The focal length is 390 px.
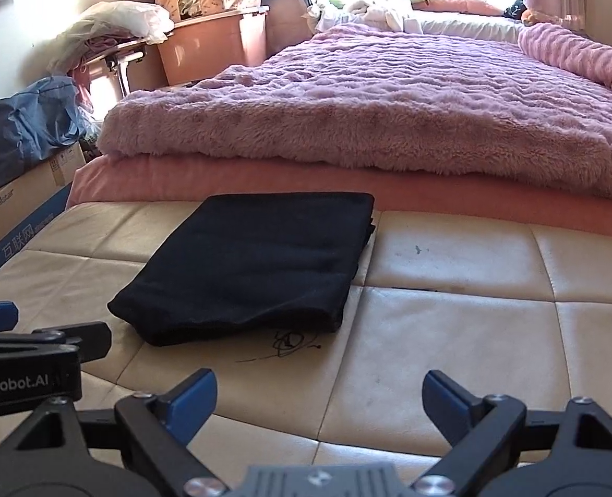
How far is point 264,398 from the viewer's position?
0.298m

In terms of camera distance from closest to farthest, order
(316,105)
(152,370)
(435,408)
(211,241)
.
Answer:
(435,408), (152,370), (211,241), (316,105)

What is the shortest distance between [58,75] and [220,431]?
1.767m

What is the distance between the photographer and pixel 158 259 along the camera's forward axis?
43.6 cm

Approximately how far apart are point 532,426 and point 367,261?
0.357 metres

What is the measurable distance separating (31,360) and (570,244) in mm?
530

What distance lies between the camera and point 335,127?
577mm

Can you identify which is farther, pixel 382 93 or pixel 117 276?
pixel 382 93

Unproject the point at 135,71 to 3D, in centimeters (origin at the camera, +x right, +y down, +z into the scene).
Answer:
(-92.0, -97.0, 181.8)

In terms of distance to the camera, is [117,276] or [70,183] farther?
[70,183]

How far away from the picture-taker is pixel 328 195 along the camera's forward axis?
49.1 cm

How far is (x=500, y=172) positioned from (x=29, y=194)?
1487 millimetres

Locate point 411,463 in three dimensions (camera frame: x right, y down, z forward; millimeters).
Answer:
(73, 148, 234)

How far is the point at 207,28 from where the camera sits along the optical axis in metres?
1.826

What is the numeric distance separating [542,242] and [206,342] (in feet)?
1.342

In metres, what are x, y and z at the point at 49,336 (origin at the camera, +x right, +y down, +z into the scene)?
(-0.100, 0.032, 0.125)

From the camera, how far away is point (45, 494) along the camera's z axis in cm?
4.4

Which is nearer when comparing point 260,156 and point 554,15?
point 260,156

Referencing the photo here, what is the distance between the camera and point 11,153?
1.074m

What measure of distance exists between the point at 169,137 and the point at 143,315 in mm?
408

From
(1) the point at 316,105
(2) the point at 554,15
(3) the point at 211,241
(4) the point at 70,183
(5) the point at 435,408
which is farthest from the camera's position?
(2) the point at 554,15

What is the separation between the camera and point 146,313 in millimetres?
364

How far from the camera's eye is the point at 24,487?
4.4 centimetres
